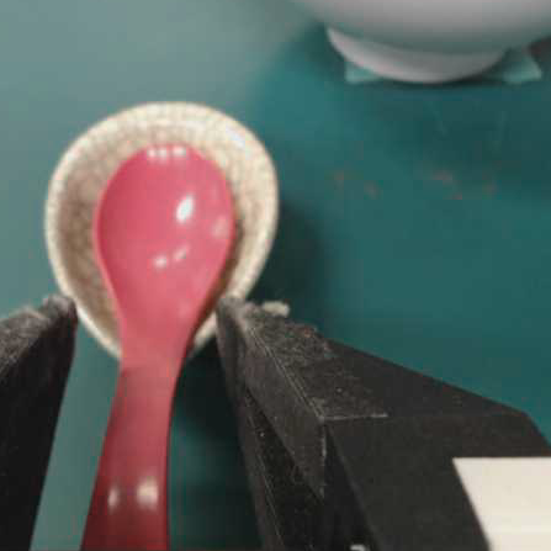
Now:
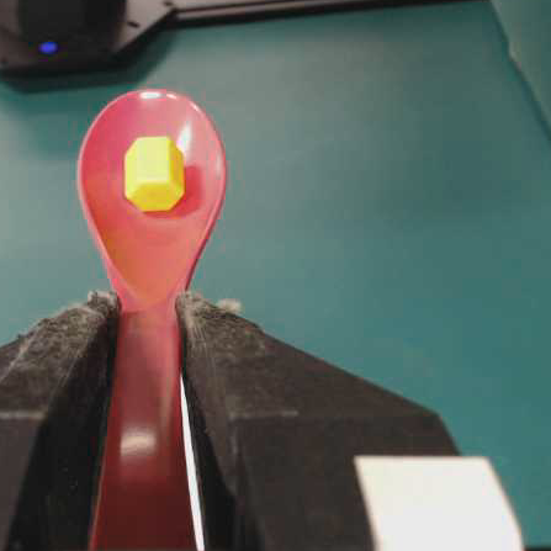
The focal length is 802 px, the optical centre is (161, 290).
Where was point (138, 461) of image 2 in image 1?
moved
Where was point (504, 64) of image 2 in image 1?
out of view
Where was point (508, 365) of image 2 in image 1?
out of view
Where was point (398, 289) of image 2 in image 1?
out of view
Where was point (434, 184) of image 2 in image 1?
out of view
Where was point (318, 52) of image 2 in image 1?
out of view
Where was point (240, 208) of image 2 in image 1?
out of view
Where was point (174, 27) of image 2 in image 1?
out of view
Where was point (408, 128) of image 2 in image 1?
out of view
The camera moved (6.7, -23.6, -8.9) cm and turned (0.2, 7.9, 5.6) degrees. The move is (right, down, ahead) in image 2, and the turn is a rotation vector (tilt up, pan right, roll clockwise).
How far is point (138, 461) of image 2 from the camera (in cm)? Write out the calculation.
Match in image 1: it moved, so can't triangulate
Estimated depth ≈ 12.6 cm
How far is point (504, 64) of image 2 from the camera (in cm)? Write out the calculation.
Match in image 1: out of view, so can't triangulate
Estimated depth ≈ 63.1 cm
